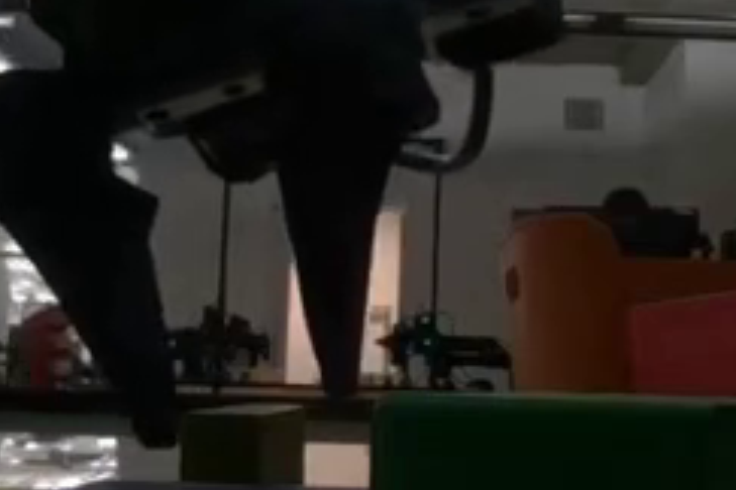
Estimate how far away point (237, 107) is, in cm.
29.4
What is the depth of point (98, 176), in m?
0.243
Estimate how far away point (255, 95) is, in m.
0.290
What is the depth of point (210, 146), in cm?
30.8
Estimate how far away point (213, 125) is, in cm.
29.9
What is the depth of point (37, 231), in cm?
22.1
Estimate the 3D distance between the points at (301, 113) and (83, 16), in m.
0.061
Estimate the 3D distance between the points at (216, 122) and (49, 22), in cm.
7.7
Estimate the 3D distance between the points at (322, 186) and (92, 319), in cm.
6.2
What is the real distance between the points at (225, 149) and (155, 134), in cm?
2.2
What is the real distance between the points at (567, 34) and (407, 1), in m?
0.041
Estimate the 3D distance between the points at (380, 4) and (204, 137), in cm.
10.0
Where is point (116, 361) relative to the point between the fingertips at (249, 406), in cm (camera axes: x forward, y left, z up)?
-0.3, 3.0, 1.1
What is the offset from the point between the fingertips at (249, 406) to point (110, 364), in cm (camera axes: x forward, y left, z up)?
-0.3, 3.1, 1.0
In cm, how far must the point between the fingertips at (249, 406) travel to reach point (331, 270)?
3.9
